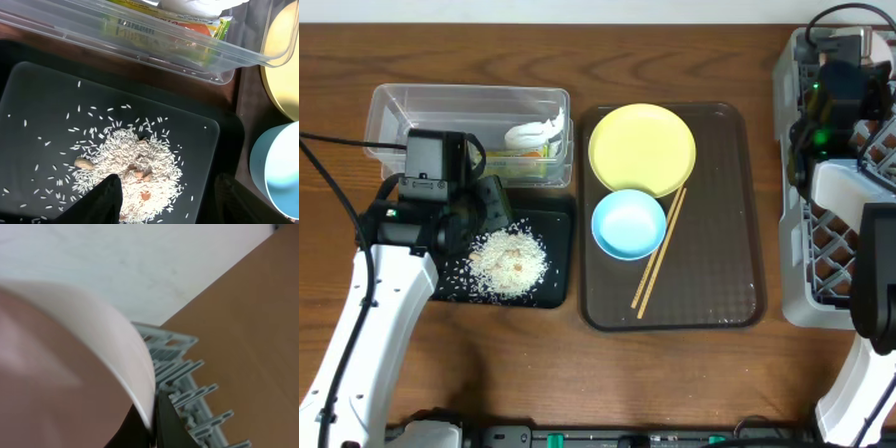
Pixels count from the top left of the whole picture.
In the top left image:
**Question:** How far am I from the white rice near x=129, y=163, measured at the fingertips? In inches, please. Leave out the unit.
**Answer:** 5.8

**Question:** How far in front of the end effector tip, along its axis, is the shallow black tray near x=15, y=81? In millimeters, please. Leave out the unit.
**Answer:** 130

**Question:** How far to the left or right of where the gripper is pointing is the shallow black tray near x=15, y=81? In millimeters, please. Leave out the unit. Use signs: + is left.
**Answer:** 156

